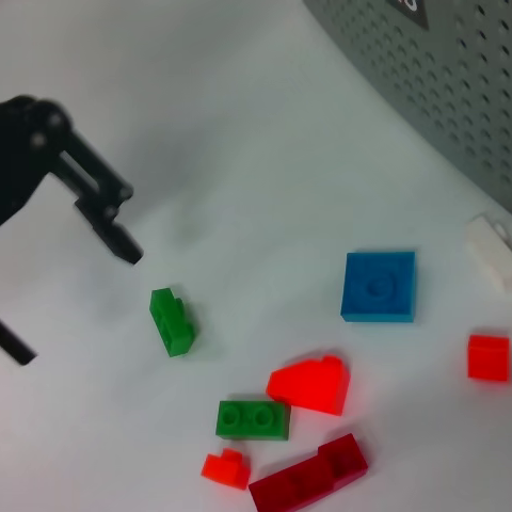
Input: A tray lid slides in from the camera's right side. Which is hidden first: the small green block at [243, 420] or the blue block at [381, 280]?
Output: the blue block
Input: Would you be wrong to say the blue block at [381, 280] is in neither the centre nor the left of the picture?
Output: no
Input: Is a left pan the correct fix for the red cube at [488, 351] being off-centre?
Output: no
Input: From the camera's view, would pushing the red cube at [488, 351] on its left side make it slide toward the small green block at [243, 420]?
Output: no
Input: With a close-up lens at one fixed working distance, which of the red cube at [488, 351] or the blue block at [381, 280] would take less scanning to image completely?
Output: the red cube
